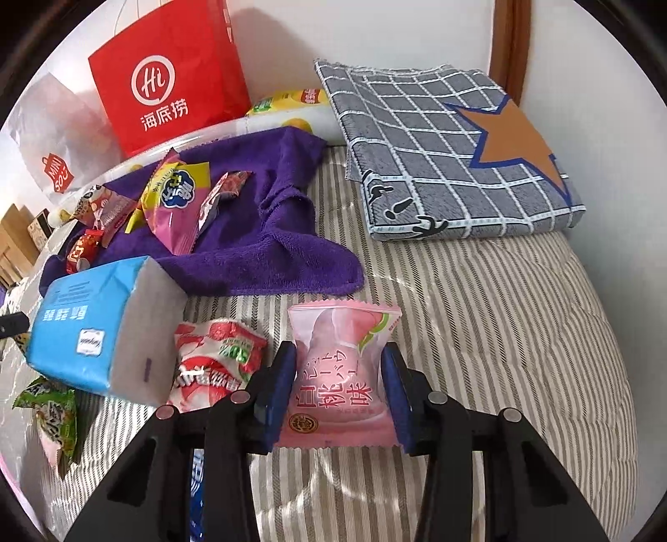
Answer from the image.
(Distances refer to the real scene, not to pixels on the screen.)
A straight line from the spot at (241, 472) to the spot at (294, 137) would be 28 centimetres long.
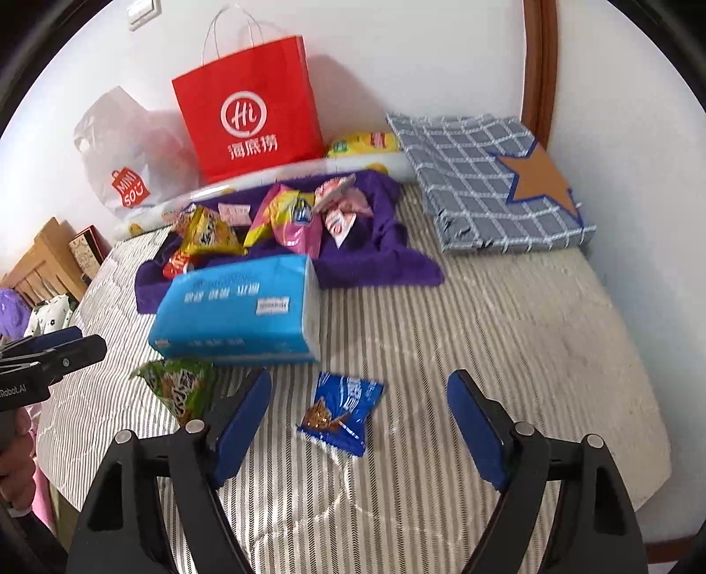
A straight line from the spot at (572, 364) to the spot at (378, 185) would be 32 centimetres long.
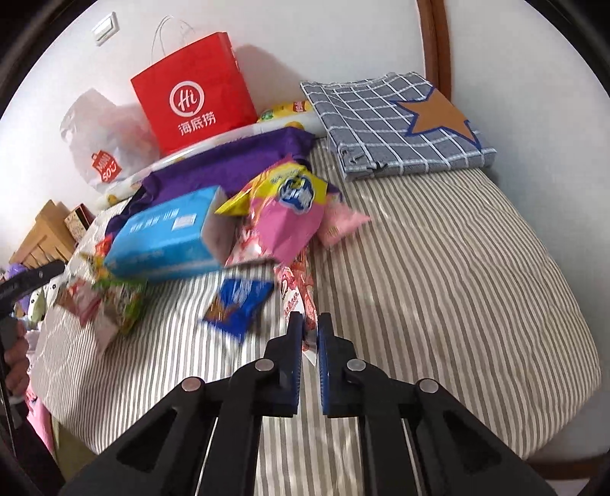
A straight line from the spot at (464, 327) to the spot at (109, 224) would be 51 centimetres long.
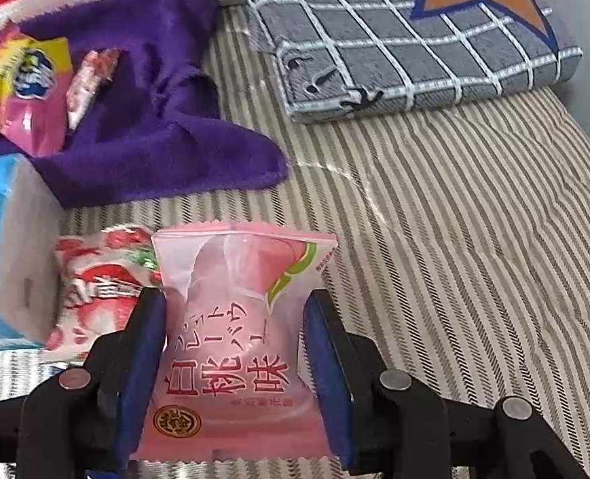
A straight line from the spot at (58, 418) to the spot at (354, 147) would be 21 centimetres long.
